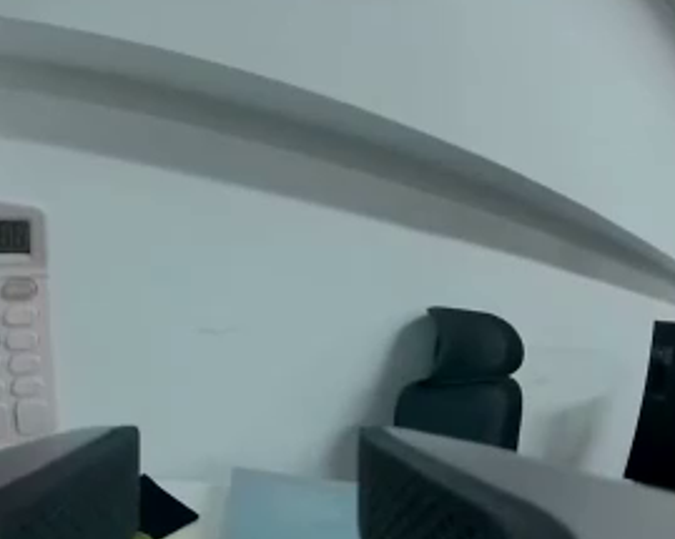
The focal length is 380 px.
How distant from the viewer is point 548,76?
0.994 metres

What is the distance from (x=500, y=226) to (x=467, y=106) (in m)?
0.451

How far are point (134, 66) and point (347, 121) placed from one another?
1.402ft

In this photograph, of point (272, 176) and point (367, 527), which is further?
point (272, 176)

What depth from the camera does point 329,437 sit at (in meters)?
0.873

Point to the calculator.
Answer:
(23, 352)

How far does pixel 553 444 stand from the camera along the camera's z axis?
4.642 ft

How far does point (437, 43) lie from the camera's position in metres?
0.765

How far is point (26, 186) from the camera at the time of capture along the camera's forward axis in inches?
20.35

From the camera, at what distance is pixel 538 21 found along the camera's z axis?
0.986 m

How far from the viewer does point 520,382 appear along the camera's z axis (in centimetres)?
124.5

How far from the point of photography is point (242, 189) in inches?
28.81

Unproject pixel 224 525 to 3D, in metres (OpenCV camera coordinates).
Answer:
(-0.147, 0.380, 0.485)

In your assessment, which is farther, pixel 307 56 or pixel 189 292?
pixel 189 292

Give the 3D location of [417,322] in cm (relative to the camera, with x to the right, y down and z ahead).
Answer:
(20.6, 13.4, 98.5)

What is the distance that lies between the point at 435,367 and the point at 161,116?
0.801m

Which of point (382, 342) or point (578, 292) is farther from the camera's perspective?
point (578, 292)

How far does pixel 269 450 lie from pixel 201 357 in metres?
0.273
